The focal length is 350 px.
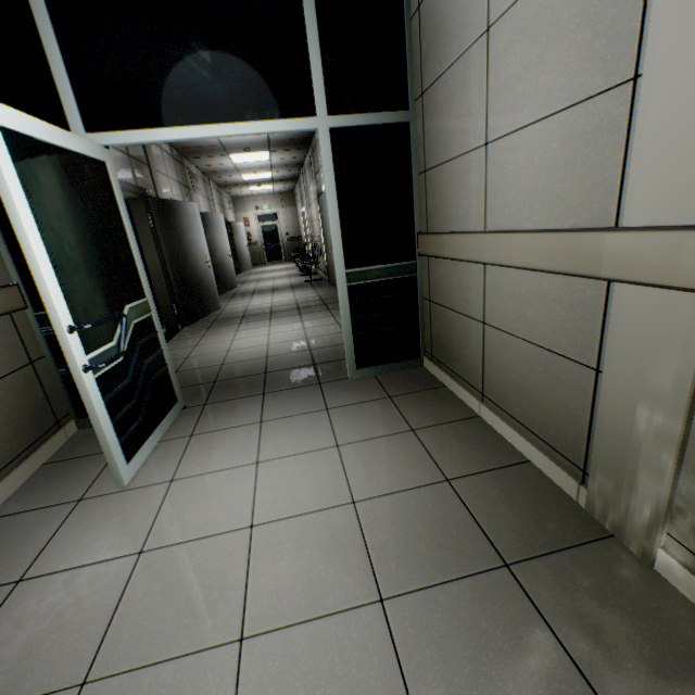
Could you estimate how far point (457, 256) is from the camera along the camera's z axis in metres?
2.22

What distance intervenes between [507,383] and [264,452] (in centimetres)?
154

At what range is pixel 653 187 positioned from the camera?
3.43 ft

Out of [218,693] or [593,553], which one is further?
[593,553]

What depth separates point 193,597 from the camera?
1.36m

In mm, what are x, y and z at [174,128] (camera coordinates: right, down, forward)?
(-1165, -1472, 2338)

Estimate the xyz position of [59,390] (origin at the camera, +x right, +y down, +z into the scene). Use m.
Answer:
(-2.24, 0.33, 2.70)

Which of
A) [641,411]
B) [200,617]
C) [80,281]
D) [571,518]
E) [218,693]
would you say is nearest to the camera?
[218,693]

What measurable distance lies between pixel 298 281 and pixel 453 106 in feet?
26.9

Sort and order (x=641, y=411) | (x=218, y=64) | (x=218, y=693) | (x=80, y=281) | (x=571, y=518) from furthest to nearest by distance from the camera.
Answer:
(x=218, y=64) → (x=80, y=281) → (x=571, y=518) → (x=641, y=411) → (x=218, y=693)

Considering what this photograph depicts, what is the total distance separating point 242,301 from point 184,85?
18.9 feet

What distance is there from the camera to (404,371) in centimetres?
316

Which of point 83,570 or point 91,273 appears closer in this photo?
point 83,570

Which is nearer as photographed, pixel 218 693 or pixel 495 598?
pixel 218 693

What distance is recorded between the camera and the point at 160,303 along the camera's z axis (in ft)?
18.3

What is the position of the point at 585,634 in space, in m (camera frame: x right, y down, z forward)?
(0.75, 0.90, 1.09)

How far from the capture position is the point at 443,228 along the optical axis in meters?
2.45

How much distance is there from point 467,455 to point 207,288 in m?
6.03

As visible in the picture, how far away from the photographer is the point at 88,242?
2037mm

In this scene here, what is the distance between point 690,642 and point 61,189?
3.21m

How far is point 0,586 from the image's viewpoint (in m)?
1.50

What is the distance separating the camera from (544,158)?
1.46m

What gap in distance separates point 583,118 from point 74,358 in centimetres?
247
